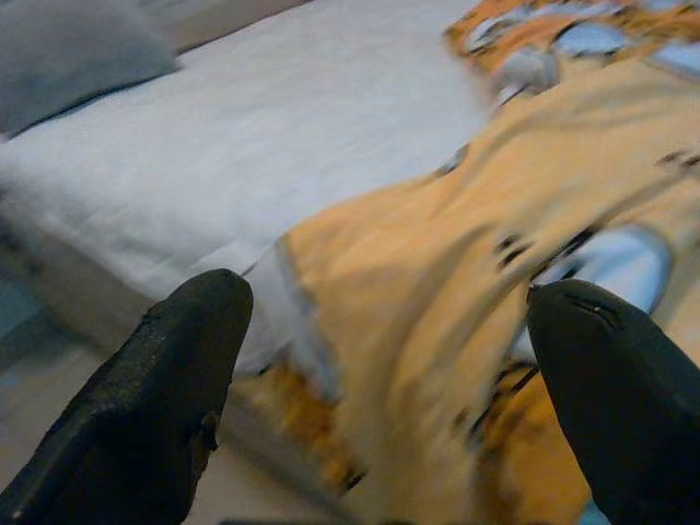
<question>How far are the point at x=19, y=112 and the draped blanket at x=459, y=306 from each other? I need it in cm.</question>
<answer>That's roughly 97.3 cm.</answer>
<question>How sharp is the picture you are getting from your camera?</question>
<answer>Soft and somewhat blurry</answer>
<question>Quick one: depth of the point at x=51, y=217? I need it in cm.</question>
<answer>The camera is 71.1 cm from the point at x=51, y=217.</answer>
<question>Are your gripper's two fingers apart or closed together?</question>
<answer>They are apart, with a wide gap between them.</answer>
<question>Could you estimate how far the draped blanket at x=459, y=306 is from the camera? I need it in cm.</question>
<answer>Approximately 30.5 cm.</answer>
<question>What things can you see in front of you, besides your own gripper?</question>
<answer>A bed or couch, a grey pillow, a patterned blanket and the floor</answer>
